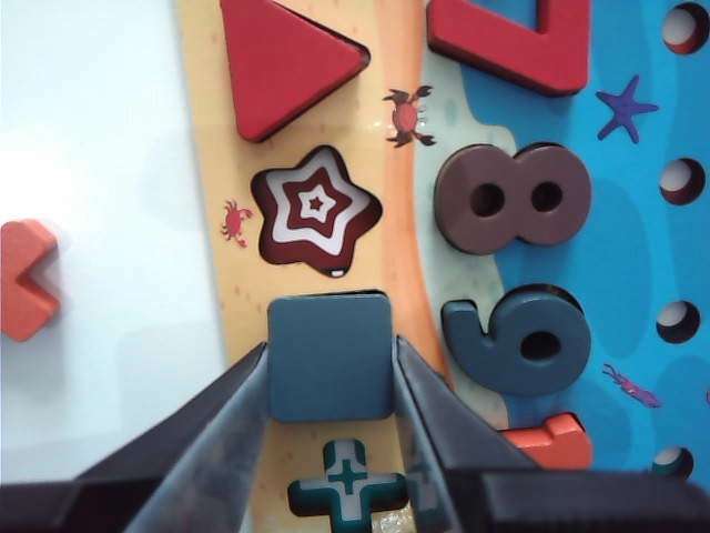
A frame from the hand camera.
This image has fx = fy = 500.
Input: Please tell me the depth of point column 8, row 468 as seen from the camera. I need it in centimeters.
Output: 13.5 cm
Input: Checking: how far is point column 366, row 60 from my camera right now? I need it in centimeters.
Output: 12.4 cm
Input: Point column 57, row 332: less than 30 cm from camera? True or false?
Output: True
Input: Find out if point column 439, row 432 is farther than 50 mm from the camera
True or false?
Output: True
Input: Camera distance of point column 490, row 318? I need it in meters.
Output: 0.138 m
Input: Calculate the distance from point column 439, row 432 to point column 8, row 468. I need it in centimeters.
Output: 12.4 cm
